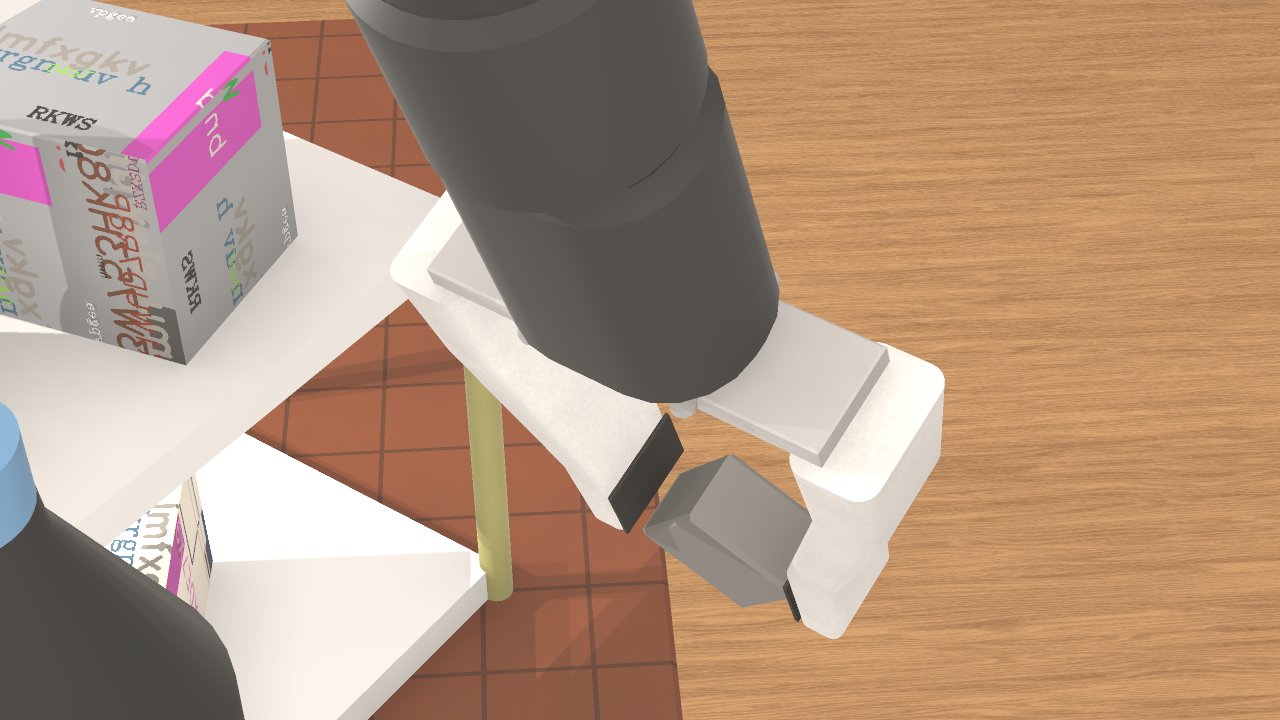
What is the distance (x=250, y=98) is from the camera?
590mm

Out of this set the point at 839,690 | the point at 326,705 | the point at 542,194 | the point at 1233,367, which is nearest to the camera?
the point at 542,194

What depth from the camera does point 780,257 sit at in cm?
240.9

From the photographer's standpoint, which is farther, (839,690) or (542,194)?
(839,690)

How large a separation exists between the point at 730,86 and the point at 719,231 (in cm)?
238.5

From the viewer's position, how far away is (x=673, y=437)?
18.21 inches

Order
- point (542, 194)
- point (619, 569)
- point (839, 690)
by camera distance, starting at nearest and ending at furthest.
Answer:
point (542, 194) → point (619, 569) → point (839, 690)

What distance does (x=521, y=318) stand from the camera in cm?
36.0

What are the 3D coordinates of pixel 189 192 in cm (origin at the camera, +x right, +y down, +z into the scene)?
(-12.6, -4.7, 57.0)

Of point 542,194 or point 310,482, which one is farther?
point 310,482

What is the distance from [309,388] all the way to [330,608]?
0.139 meters

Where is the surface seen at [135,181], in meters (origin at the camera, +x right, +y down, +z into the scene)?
(-0.136, -0.048, 0.552)

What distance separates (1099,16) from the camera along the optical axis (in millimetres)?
2813

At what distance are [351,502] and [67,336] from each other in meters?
0.195

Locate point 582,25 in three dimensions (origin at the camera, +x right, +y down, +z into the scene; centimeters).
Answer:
(-0.8, -4.5, 27.5)

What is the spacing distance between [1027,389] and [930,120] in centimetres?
52.2

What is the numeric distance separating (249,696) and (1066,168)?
1.983 m

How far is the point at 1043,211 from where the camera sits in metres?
2.475

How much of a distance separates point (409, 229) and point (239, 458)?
0.194 meters

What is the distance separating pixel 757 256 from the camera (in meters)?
0.345

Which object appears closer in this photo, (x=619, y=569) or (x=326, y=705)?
(x=326, y=705)

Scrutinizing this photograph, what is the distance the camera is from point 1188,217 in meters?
2.465

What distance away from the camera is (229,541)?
76.4cm
